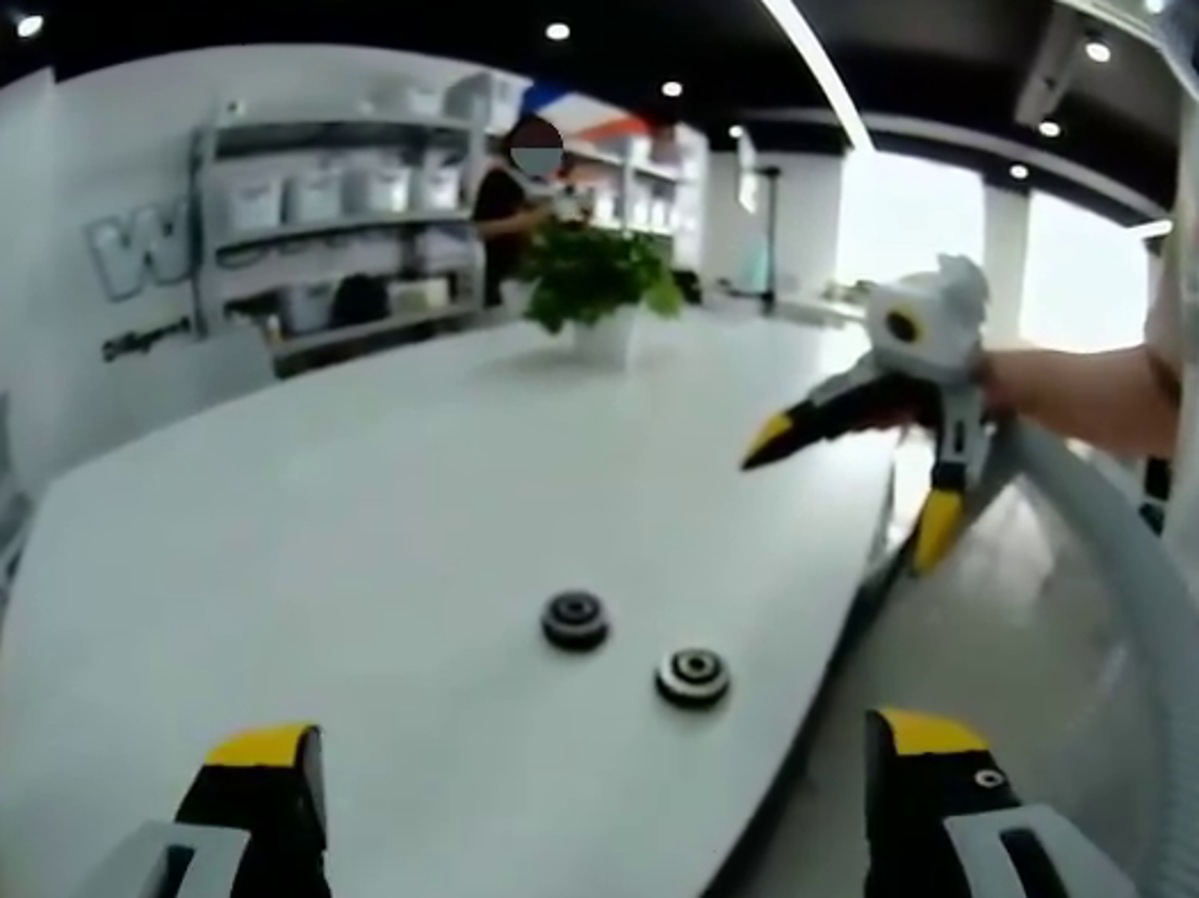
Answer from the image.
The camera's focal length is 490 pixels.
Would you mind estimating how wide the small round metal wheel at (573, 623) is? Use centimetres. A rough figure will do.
It measures about 4 cm.
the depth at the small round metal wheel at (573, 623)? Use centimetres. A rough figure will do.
It's about 30 cm away.
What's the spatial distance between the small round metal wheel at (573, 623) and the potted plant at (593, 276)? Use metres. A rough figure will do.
About 0.75 m.
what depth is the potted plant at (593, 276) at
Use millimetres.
The depth is 850 mm.
